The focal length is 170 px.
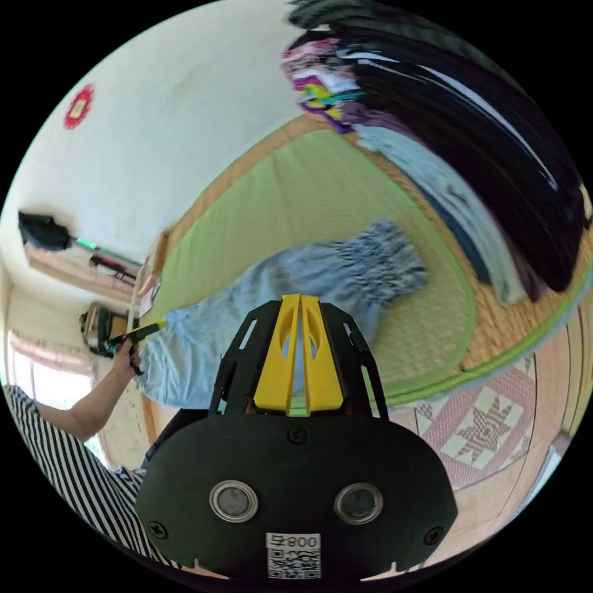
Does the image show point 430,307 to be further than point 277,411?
Yes

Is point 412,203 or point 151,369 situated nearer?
point 412,203

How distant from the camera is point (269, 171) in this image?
0.454m

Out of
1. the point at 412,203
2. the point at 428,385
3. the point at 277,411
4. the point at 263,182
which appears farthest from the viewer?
the point at 263,182

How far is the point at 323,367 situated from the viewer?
72 mm

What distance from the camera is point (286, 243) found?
32.8 centimetres

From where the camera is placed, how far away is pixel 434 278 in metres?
0.176

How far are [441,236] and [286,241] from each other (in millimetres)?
268

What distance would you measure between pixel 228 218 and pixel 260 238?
8.33 inches

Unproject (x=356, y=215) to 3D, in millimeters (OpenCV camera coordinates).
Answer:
(94, -140, 259)

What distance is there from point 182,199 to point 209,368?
1000 mm

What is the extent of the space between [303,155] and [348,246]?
0.377 meters

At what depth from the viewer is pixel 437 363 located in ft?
0.500

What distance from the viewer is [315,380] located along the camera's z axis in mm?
67

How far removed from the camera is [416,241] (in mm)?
198

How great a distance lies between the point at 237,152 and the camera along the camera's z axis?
0.641m

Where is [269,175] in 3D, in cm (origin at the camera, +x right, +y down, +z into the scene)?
(-9.4, -38.4, 44.7)

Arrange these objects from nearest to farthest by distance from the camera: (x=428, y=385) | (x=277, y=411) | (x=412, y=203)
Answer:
(x=277, y=411) < (x=428, y=385) < (x=412, y=203)

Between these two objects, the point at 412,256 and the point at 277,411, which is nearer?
the point at 277,411

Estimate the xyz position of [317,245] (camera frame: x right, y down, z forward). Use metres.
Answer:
(0.027, -0.084, 0.257)

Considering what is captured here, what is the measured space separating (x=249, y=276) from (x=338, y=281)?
0.180 m

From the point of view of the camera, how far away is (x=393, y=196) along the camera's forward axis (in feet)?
0.753

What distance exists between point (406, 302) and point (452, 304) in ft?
0.192
